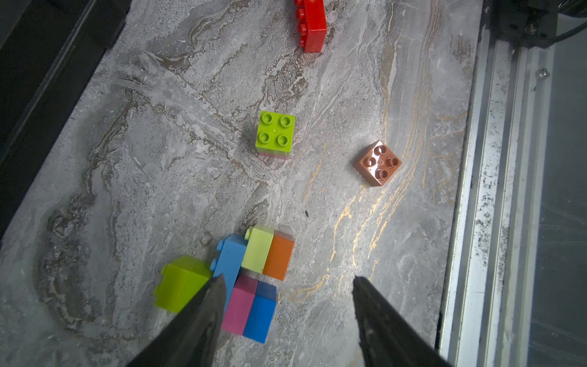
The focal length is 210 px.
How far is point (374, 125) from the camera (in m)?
0.224
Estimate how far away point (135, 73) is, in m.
0.215
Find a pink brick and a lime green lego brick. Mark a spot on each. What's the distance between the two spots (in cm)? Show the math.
Pink brick: at (245, 286), depth ≈ 18.0 cm
Lime green lego brick: at (260, 233), depth ≈ 17.6 cm
Offset in the image plane ≈ 4.6 cm
Depth offset = 18.0 - 17.6 = 0.4 cm
Straight-line distance = sqrt(offset in the image plane^2 + depth offset^2) = sqrt(4.6^2 + 0.4^2) = 4.6 cm
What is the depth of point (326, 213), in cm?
21.2
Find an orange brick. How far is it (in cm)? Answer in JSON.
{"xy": [282, 243], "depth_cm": 17.6}
